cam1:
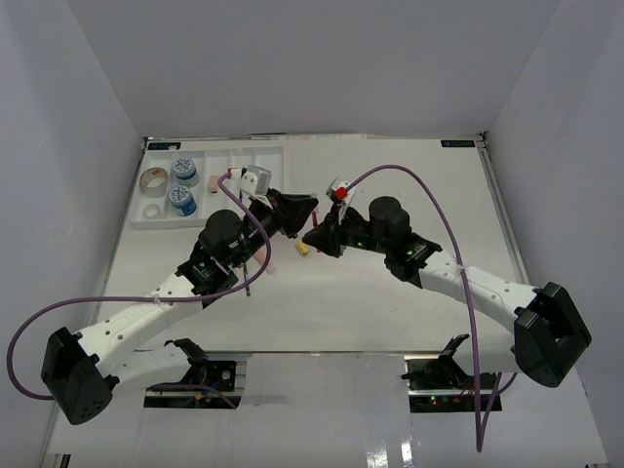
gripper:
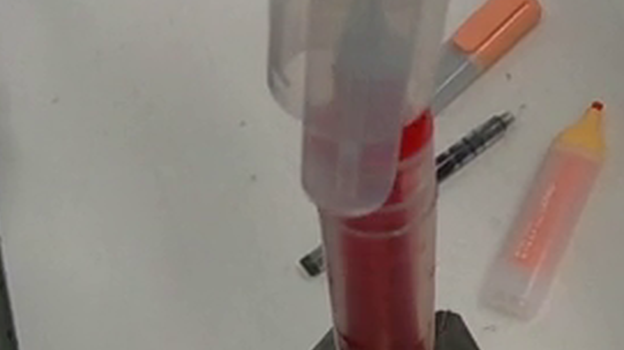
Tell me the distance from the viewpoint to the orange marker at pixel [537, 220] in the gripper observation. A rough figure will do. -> About 0.37 metres.
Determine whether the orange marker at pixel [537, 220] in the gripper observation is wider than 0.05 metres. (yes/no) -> No
